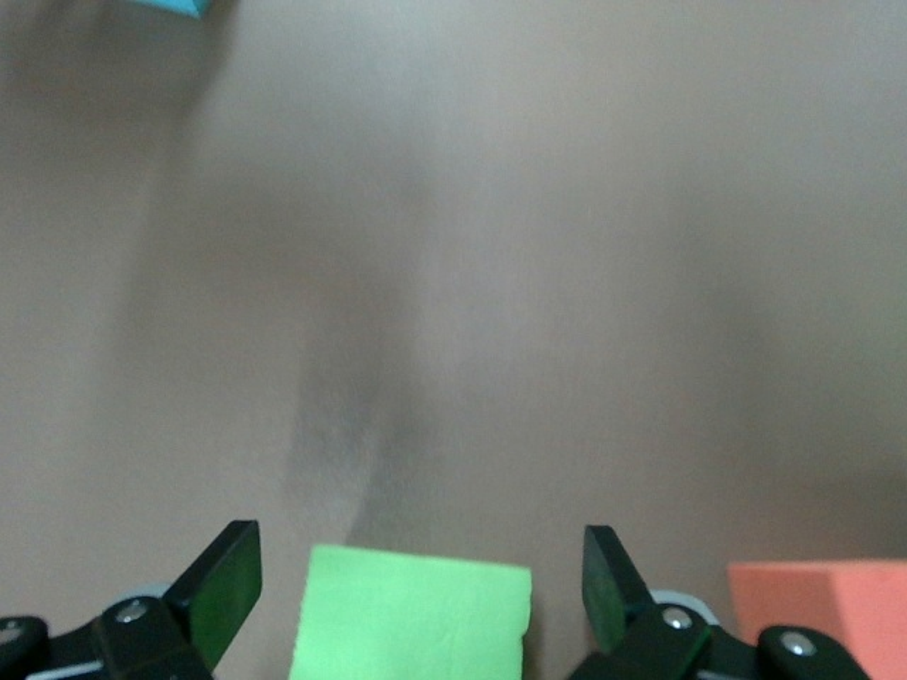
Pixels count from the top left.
Q1. Would moving the gripper rightward in the image take it from the green block at (x=386, y=615) toward the orange block at (x=852, y=601)?
A1. Yes

Q2. Would a small move of the gripper to the camera's right take it farther from the orange block at (x=852, y=601)?
A2. No

